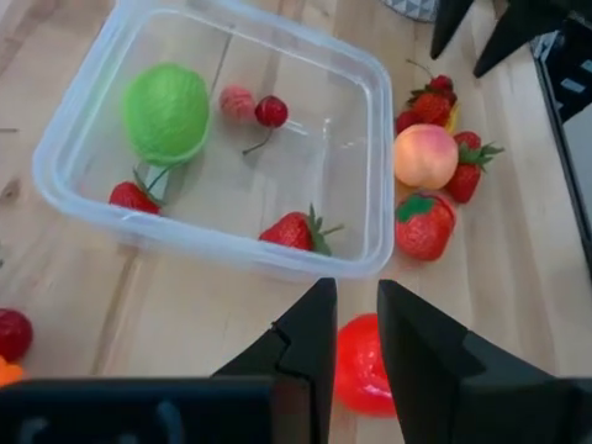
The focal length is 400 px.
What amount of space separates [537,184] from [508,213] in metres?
0.07

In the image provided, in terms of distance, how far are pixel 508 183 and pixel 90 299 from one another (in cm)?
35.7

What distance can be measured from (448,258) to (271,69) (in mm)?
211

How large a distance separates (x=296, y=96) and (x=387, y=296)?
10.62 inches

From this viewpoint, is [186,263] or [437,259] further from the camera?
[437,259]

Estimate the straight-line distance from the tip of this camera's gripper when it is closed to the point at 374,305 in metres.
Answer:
0.17

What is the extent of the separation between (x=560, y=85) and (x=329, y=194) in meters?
0.58

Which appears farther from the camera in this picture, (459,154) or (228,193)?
(459,154)

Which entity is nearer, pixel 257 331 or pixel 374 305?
pixel 257 331

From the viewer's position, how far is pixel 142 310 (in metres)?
0.22

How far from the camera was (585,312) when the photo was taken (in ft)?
1.06

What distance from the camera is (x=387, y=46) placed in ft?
1.33

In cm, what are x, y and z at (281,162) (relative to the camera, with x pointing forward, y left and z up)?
(29.5, 1.0, 4.4)

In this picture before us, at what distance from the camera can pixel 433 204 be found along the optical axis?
0.896 feet

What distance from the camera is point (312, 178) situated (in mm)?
298

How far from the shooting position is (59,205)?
0.17 meters

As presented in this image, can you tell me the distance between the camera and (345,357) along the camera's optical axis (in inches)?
8.29

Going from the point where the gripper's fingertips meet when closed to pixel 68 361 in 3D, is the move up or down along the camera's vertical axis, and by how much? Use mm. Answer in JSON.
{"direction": "down", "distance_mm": 48}

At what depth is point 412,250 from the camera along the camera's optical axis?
27.9 cm

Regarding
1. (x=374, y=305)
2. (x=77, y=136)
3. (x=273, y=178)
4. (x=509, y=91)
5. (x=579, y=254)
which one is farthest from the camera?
(x=509, y=91)

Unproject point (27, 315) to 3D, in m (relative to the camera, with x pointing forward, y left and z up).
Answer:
(0.204, 0.132, -0.046)

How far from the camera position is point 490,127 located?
40.1cm

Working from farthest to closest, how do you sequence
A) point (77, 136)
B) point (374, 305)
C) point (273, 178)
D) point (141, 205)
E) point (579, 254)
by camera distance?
1. point (579, 254)
2. point (273, 178)
3. point (374, 305)
4. point (141, 205)
5. point (77, 136)

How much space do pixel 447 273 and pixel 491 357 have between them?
251 millimetres

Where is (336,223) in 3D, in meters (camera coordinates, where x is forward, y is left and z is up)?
(0.286, -0.029, -0.001)

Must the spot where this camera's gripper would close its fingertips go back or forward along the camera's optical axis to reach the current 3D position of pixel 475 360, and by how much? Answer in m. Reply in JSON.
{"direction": "back", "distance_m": 0.047}

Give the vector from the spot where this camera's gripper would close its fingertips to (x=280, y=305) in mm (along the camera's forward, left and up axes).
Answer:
(137, 26, -31)
